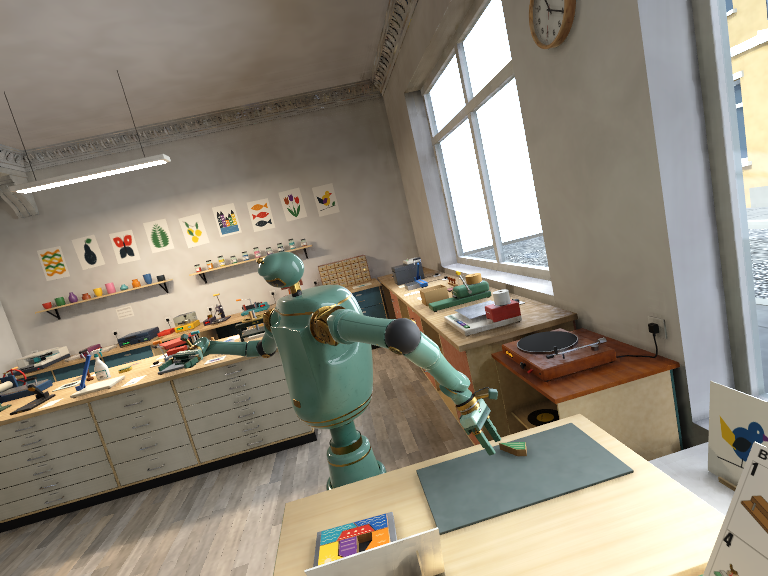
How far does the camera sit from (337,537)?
1046 millimetres

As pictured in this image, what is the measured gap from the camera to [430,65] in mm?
3941

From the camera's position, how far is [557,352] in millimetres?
1742

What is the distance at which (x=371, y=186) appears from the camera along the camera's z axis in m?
5.858

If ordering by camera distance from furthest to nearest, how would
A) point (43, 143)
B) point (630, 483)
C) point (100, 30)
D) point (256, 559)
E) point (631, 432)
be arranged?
point (43, 143) > point (100, 30) > point (256, 559) > point (631, 432) > point (630, 483)

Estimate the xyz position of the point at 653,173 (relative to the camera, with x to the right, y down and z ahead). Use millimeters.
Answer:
(1004, -426, 1499)

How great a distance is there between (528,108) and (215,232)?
4.684 meters

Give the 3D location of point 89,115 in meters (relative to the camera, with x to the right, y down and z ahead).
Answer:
(-3.339, -1.956, 4.564)

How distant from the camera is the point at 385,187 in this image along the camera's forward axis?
5.886 meters

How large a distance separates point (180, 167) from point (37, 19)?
105.14 inches

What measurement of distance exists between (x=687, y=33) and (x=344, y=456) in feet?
6.409

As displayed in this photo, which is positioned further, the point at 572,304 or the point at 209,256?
the point at 209,256

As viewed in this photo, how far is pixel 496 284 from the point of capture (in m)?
3.311

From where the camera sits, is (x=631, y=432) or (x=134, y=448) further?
(x=134, y=448)

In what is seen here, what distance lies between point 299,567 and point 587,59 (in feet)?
6.822

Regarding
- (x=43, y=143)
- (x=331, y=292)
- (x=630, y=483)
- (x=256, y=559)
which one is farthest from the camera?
(x=43, y=143)

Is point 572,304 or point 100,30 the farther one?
point 100,30

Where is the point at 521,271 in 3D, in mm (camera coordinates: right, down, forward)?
(1108, -133, 3245)

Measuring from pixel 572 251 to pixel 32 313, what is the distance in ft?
21.975

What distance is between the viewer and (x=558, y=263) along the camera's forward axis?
90.61 inches

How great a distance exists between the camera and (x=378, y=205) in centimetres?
590.4

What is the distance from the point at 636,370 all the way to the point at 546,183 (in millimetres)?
1090

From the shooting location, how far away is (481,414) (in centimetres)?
118.8
